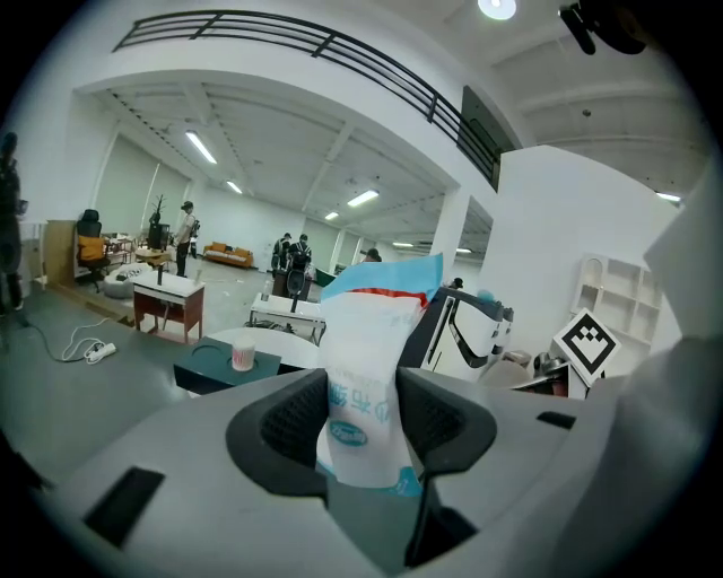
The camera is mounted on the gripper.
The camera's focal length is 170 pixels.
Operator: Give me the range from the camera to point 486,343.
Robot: About 113.4 centimeters.
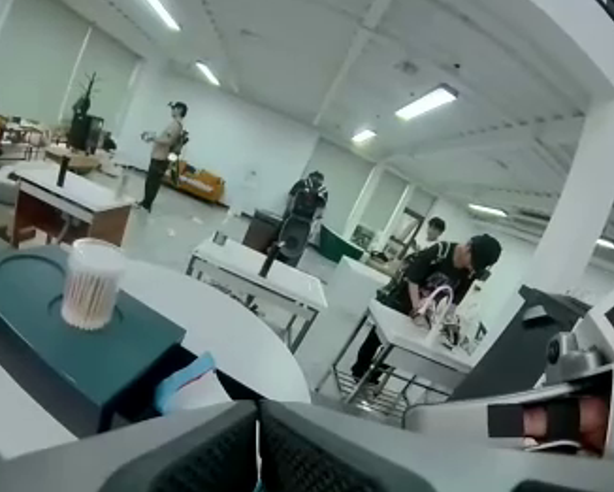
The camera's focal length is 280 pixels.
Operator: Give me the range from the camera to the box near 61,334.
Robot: About 20.8 centimeters.
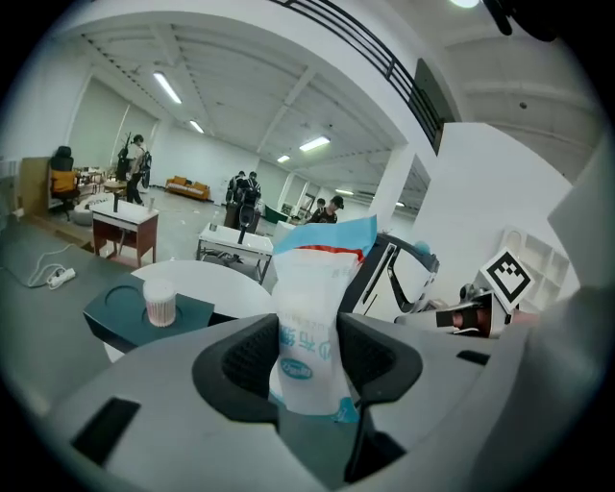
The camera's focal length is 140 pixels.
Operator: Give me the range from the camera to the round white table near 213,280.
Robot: About 47.9 centimeters.
